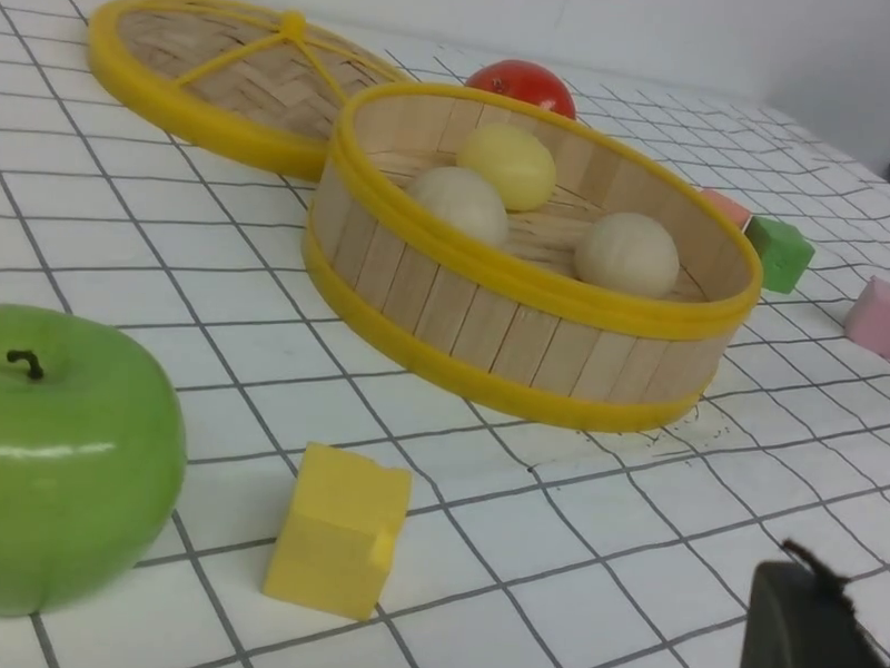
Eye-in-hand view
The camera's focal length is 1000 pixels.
The green cube at pixel <780, 244> and the yellow cube at pixel <329, 563>: which one is nearer to the camera?
the yellow cube
Edge to edge, how wide is the yellow cube at pixel <329, 563> (centimetres)?
3.5 centimetres
Where along the depth axis is the green apple, counting from the camera (centimetres)?
23.5 centimetres
